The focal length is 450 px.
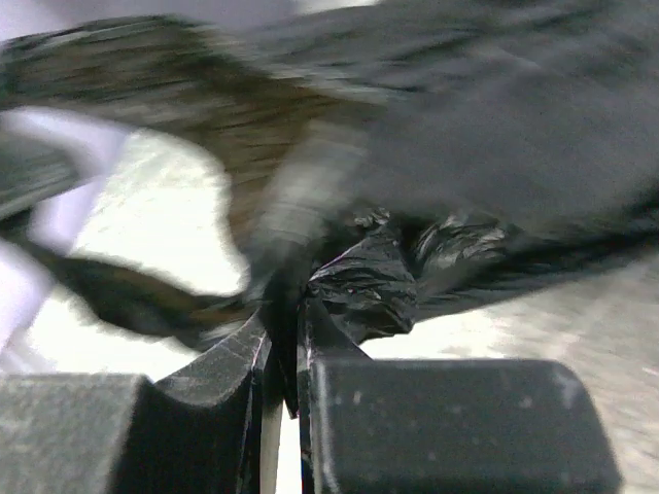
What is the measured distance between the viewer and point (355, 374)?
3.4 cm

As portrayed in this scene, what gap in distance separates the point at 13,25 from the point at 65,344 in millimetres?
430

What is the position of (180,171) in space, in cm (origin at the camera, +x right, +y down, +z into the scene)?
(-20.8, -10.5, 61.4)

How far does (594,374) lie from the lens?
0.322m

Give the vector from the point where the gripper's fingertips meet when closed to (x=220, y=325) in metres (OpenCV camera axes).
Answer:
(-0.040, 0.020, 0.062)

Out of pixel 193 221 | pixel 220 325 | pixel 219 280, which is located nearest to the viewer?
pixel 220 325

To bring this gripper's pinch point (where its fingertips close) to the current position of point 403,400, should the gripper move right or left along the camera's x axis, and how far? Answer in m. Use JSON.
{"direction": "right", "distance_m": 0.017}

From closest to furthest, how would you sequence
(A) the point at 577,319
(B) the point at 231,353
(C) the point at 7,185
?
(B) the point at 231,353
(C) the point at 7,185
(A) the point at 577,319

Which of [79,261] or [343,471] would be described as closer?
[343,471]

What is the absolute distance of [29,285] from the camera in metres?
0.663

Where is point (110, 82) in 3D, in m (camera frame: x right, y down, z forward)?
(-0.094, -0.070, 0.186)

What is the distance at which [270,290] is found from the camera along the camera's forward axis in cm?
13.1

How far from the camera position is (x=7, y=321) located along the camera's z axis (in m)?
0.652

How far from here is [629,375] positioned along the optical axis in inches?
12.34

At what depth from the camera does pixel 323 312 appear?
0.121 meters

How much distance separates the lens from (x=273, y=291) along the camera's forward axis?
13.1 centimetres

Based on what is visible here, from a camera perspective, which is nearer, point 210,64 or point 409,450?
point 409,450

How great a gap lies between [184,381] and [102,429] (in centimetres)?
4.4

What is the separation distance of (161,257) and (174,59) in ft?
1.389

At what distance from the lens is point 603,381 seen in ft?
1.046

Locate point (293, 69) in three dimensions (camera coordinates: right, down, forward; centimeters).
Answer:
(-1.5, -7.3, 18.2)

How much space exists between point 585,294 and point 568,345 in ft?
0.133

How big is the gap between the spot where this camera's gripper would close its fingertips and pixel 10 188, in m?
0.111

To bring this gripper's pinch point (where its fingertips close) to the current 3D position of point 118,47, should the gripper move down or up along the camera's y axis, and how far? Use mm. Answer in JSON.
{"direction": "up", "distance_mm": 102}

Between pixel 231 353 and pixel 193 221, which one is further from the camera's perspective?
pixel 193 221

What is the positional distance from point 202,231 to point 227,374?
0.498 metres
